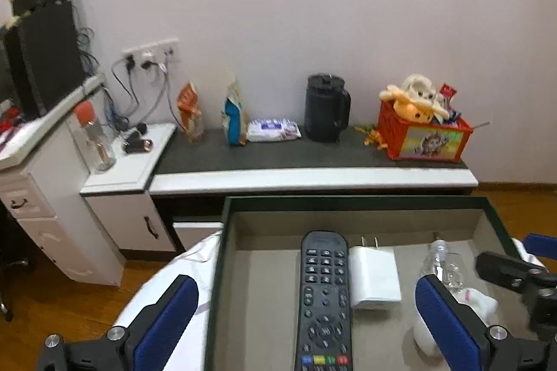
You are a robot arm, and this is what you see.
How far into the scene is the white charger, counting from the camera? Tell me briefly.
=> The white charger has a depth from the camera of 21.7 centimetres.
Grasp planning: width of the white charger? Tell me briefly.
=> To grasp the white charger, the gripper must open about 4.3 centimetres.
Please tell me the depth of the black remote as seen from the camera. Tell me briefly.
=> From the lens, the black remote is about 17.1 centimetres away.
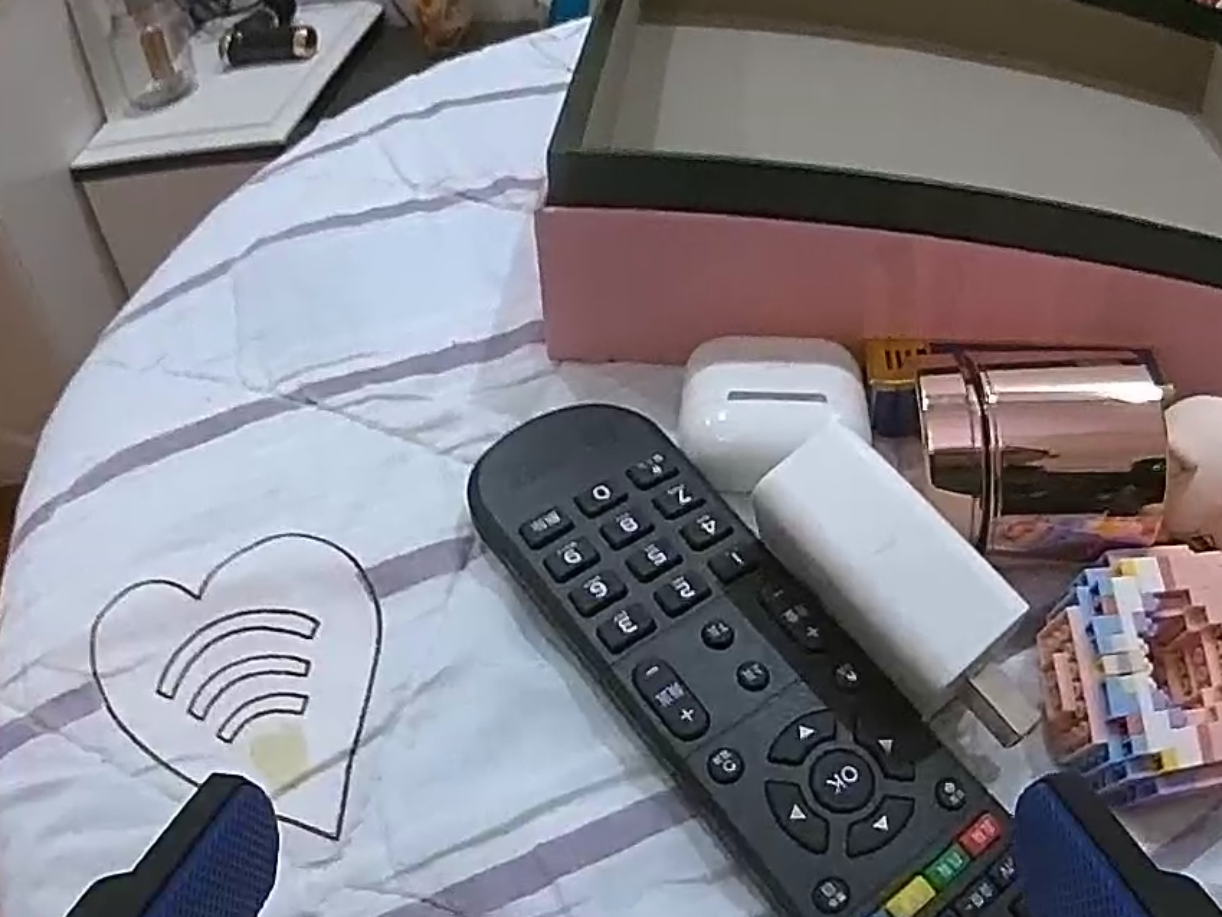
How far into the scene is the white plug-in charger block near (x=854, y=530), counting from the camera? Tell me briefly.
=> The white plug-in charger block near (x=854, y=530) has a depth from the camera of 14.8 centimetres.
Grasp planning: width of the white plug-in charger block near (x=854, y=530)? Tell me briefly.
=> To grasp the white plug-in charger block near (x=854, y=530), the gripper must open about 2.5 centimetres.
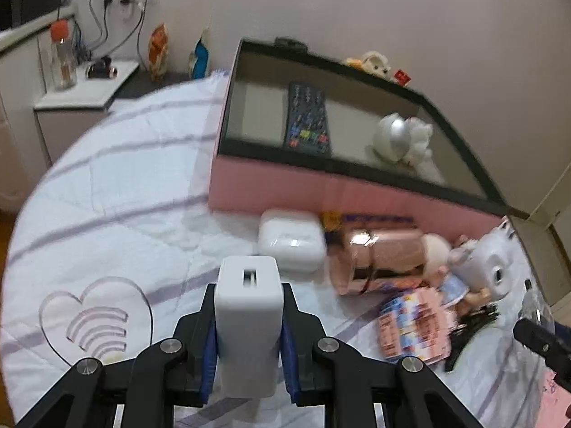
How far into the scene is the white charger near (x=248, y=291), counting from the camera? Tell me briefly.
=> The white charger near (x=248, y=291) has a depth from the camera of 8.7 centimetres.
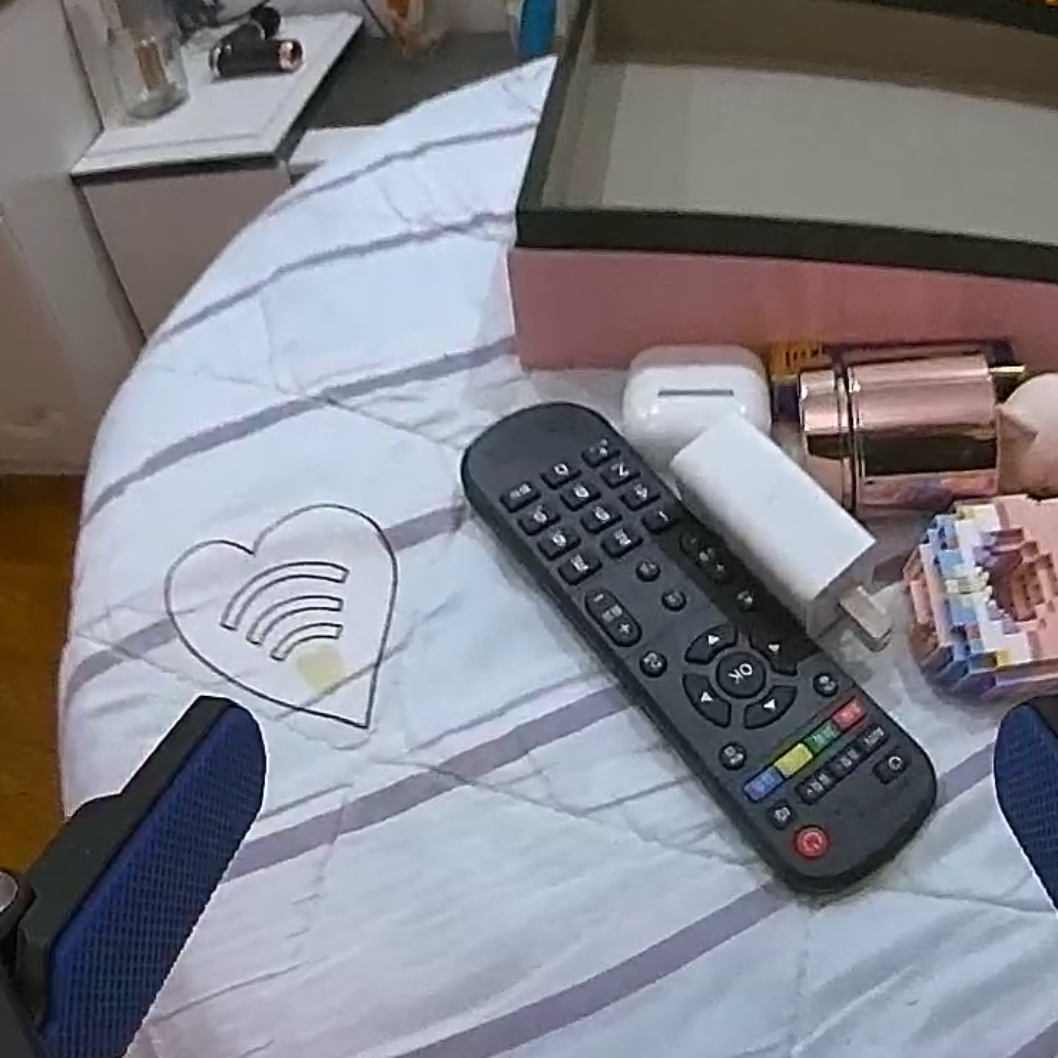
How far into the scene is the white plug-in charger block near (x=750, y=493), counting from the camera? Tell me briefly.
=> The white plug-in charger block near (x=750, y=493) has a depth from the camera of 20.4 centimetres.
